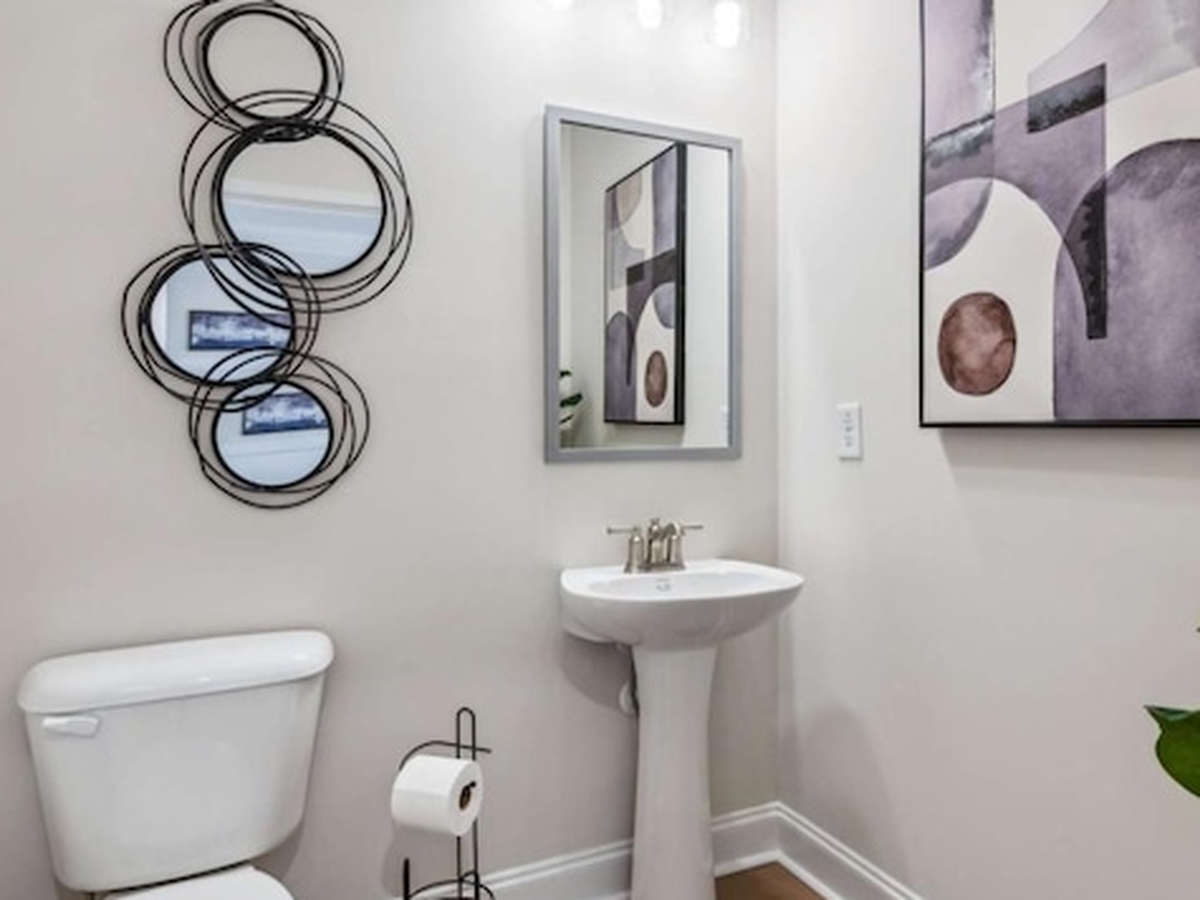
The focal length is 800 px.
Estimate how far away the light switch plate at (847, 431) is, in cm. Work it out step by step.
Edge pixels: (849, 402), (850, 461)
Actual size ≈ 13.6 cm
Apparent size = sqrt((850 - 849)^2 + (461 - 402)^2) = 59 px
Depth = focal length * actual size / apparent size = 800 * 13.6 / 59 = 184.4 cm
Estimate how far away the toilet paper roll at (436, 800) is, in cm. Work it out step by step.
Edge pixels: (390, 793), (483, 793)
Actual size ≈ 15.7 cm
Apparent size = 483 - 390 = 93 px
Depth = focal length * actual size / apparent size = 800 * 15.7 / 93 = 135.1 cm
